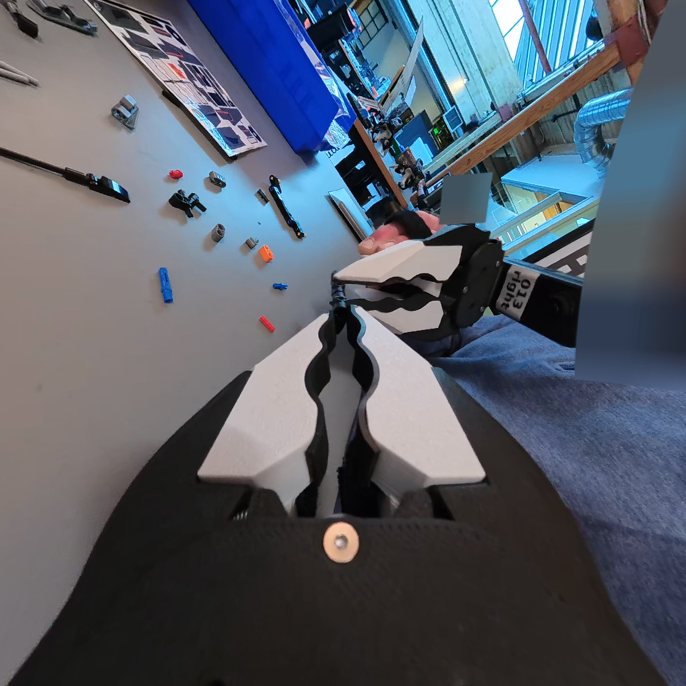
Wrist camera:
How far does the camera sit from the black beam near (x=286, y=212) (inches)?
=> About 14.2 inches from the camera.
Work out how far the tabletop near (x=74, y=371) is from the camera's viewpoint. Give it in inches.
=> It's roughly 5.1 inches from the lens.
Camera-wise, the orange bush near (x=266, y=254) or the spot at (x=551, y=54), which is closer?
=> That's the orange bush near (x=266, y=254).
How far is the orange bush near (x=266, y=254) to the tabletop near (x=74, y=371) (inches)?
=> Roughly 7.5 inches.
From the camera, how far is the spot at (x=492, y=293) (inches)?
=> Somewhere near 10.1 inches.
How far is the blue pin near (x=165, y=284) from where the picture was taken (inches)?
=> That's 7.1 inches.
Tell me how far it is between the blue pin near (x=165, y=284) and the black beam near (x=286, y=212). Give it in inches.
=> It comes to 8.8 inches.
